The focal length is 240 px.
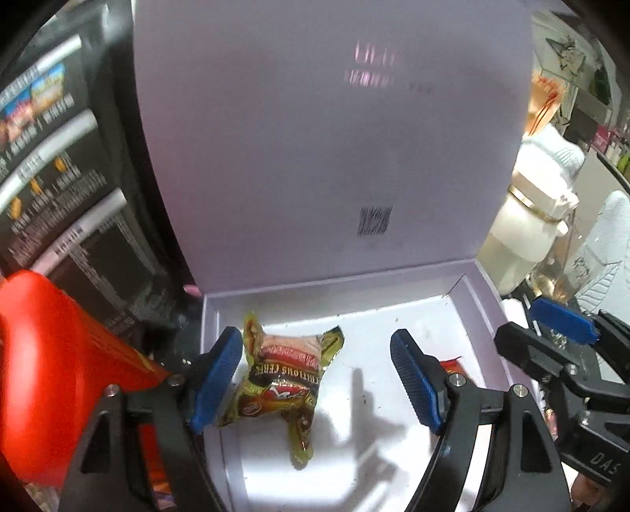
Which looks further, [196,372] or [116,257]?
[116,257]

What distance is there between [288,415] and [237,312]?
0.252ft

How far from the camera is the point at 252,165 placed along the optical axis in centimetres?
9.4

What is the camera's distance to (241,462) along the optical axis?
0.411ft

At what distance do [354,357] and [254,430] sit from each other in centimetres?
9.7

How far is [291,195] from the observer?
0.353ft

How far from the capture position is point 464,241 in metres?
0.15

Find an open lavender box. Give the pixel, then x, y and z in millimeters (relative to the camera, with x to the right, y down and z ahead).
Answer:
(471, 293), at (131, 23, 170)

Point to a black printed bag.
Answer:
(59, 177)

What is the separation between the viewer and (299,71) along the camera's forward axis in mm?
70

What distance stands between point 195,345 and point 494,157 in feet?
0.85

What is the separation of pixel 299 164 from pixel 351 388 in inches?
6.17

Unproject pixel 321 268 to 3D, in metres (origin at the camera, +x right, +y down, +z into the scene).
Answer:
(0.005, 0.001, 0.144)

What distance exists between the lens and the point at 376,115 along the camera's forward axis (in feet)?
0.28

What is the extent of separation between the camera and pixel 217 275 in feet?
0.44

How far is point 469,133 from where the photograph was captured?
3.68 inches

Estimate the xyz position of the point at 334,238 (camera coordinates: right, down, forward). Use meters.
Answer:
(0.011, -0.015, 0.130)

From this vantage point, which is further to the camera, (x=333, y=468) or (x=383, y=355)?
(x=383, y=355)

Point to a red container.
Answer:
(50, 374)

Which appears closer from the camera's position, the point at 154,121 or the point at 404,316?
the point at 154,121
